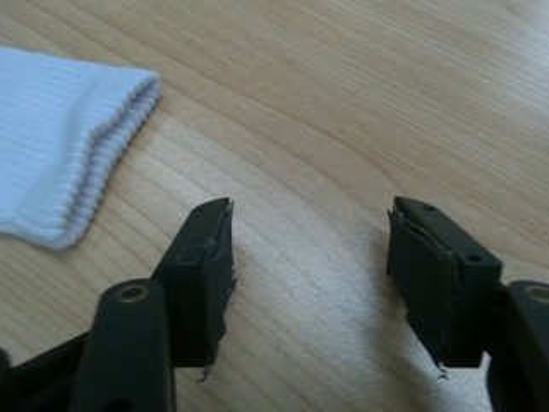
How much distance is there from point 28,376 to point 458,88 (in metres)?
0.150

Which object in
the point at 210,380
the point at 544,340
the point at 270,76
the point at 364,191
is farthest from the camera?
the point at 270,76

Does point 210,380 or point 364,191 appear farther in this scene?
point 364,191

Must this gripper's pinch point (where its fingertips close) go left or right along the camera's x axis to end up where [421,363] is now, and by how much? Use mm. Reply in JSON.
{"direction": "right", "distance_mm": 29}

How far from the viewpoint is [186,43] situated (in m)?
0.154

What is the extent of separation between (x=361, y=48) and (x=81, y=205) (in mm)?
118

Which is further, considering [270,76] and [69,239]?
[270,76]

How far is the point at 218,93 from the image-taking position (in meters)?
0.141

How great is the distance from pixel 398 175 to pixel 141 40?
0.388 feet

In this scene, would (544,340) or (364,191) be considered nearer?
(544,340)

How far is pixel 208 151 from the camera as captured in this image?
13.1cm

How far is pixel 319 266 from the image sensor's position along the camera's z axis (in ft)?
0.365

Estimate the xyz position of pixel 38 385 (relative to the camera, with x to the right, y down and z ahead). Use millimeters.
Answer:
(-36, 28, 58)

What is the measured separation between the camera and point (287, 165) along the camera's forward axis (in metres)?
0.126

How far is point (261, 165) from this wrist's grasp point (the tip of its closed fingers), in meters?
0.029

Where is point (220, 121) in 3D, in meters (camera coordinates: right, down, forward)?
(-0.020, -0.031, 0.136)

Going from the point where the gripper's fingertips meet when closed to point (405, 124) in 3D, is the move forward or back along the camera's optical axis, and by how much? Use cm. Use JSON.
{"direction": "forward", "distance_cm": 1.9}

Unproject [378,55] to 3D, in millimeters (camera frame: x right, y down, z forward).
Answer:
(41, -59, 146)

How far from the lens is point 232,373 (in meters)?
0.100

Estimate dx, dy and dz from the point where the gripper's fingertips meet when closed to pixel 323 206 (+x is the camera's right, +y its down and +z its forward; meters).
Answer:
(0.005, -0.006, 0.007)

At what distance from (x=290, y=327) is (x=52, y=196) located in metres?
0.083

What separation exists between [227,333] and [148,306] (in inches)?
1.86

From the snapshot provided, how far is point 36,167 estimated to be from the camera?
12.5cm

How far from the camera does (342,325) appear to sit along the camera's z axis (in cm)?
10.4

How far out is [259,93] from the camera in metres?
0.140

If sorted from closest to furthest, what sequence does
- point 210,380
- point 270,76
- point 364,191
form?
point 210,380 → point 364,191 → point 270,76
